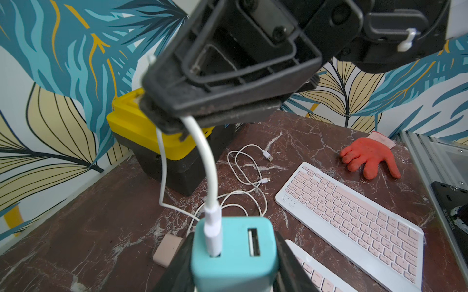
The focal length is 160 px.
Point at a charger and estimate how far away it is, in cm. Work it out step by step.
Pixel: (242, 270)
Endpoints: (191, 254), (277, 254)
Apparent span = 277 − 191 = 86 px
True span ≈ 3.8 cm
Depth = focal length × true span / apparent span = 160 × 3.8 / 86 = 7.1 cm
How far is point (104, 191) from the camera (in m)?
0.364
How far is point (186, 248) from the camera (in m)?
0.078
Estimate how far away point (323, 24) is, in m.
0.079
